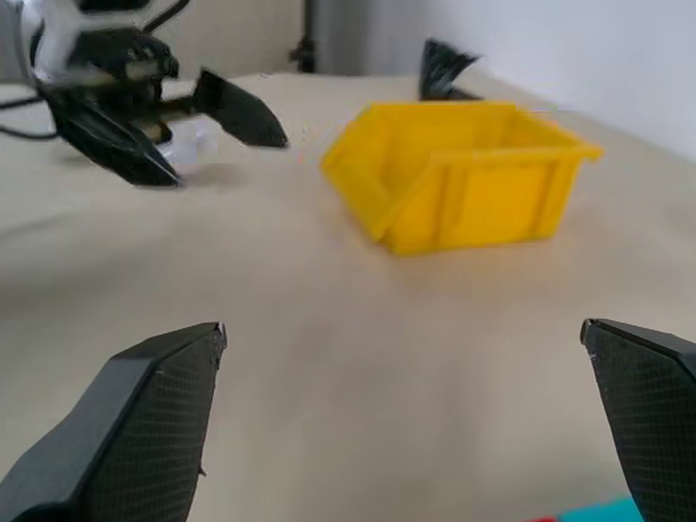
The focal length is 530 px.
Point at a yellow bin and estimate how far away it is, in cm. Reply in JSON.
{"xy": [436, 175], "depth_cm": 34.3}
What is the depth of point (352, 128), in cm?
41.8
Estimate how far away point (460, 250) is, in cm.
40.5
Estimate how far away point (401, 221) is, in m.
0.35
